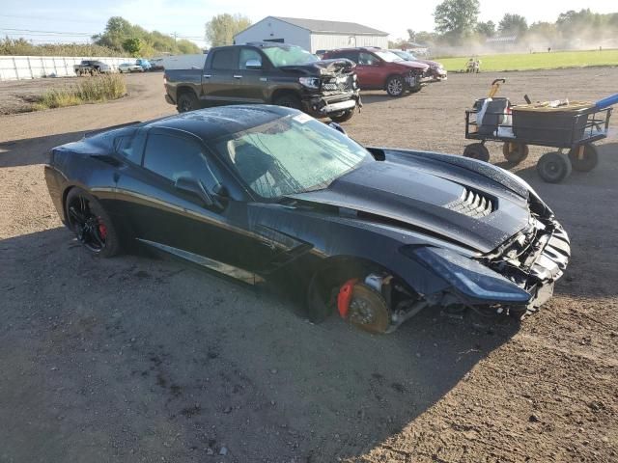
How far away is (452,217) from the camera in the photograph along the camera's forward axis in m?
3.16

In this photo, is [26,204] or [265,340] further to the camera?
[26,204]

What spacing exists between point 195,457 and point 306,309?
118cm

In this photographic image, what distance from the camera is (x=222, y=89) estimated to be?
1209cm

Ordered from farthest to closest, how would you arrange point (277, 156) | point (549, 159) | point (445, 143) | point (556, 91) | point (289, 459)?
point (556, 91)
point (445, 143)
point (549, 159)
point (277, 156)
point (289, 459)

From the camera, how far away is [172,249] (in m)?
4.04

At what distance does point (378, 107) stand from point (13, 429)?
551 inches

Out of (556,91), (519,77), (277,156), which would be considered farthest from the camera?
(519,77)

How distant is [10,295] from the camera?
416 cm

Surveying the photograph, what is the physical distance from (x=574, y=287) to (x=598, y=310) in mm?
332

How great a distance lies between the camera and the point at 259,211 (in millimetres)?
3322

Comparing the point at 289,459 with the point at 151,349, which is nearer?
the point at 289,459

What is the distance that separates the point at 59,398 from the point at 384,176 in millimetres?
2750

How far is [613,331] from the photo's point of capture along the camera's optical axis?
3.12 metres

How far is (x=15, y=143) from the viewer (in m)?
11.7

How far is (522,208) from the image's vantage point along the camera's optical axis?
3.60 m

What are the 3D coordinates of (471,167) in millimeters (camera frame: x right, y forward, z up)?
(1467, 4254, 579)

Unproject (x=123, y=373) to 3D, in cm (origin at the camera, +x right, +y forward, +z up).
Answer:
(-121, 308, -93)

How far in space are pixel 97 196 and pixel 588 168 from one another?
21.4 ft

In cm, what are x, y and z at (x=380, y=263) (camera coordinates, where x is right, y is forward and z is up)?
(42, 279, -19)

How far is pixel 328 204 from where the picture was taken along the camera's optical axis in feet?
10.6

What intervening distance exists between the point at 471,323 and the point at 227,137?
232 cm

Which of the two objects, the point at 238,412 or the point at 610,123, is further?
the point at 610,123
